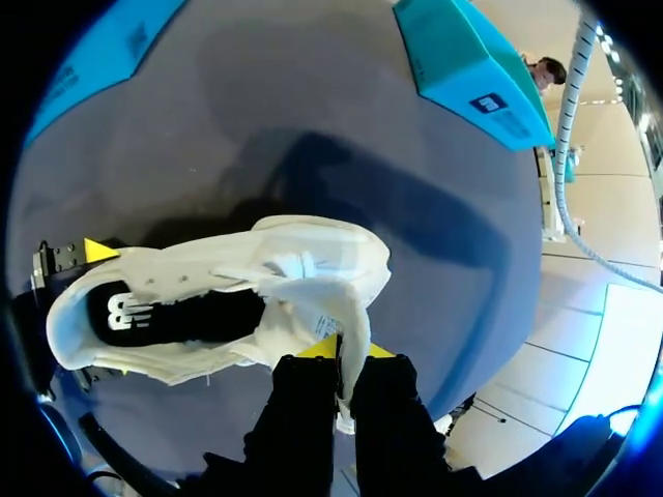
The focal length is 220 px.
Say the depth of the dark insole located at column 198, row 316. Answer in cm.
Around 16.5 cm.

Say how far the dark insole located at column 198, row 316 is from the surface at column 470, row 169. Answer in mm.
Around 440 mm.

